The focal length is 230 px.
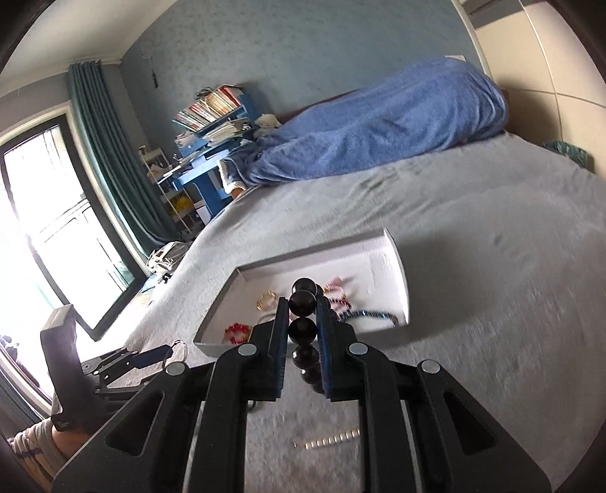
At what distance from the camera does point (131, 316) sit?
142.2 centimetres

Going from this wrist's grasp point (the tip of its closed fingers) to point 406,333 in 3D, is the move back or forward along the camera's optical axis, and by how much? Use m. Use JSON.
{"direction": "forward", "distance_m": 0.076}

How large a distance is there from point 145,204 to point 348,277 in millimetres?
2131

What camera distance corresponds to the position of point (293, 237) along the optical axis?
549mm

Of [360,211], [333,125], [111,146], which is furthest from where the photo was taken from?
[111,146]

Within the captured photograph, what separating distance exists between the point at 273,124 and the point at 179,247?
1176 mm

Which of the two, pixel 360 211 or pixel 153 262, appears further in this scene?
pixel 153 262

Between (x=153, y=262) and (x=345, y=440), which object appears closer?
(x=345, y=440)

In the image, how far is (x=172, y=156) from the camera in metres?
1.988

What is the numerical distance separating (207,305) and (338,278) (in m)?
0.276

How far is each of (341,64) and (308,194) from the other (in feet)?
4.180

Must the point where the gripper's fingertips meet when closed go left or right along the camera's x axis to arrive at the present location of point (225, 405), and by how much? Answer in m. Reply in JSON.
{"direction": "left", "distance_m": 0.020}

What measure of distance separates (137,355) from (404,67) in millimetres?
1959

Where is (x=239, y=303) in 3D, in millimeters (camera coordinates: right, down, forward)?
(-110, 98, 404)

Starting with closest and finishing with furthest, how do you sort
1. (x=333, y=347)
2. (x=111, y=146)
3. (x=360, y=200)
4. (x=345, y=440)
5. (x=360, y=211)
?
(x=333, y=347) < (x=345, y=440) < (x=360, y=211) < (x=360, y=200) < (x=111, y=146)

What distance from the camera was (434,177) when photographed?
0.527 m

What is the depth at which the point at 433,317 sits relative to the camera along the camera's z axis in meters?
0.225

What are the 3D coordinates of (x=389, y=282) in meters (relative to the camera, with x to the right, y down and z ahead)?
(0.121, 0.046, 0.298)

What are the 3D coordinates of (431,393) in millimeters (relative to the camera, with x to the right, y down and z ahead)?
(37, 41, 49)

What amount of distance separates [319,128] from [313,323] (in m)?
1.175

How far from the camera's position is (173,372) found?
2.32 inches

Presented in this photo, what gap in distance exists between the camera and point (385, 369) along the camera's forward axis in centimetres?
6.1

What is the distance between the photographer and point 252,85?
1502 millimetres

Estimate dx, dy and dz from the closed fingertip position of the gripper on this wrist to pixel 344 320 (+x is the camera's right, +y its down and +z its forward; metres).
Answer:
(0.054, 0.053, 0.148)

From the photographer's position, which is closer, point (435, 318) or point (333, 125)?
point (435, 318)

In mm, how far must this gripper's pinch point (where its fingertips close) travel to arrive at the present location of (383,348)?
146

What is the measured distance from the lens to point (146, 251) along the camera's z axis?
1.748 m
